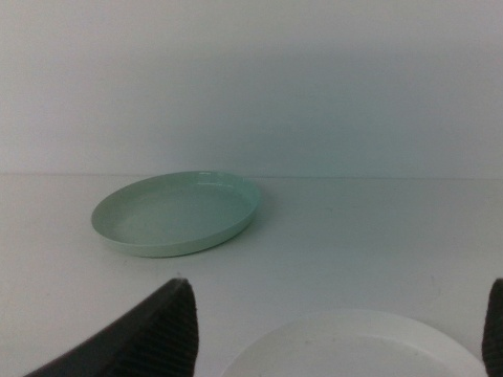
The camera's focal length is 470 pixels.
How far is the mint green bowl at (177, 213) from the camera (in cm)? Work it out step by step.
Real size ≈ 18.5 cm
Edge pixels: (95, 230), (259, 197)
Size in pixels = √((259 - 95)² + (230 - 197)²) = 167 px
Distance = focal length × real size / size in pixels = 470 × 18.5 / 167 = 52.1 cm
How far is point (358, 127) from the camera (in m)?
0.62
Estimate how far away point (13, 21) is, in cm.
59.8
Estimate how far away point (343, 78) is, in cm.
59.8
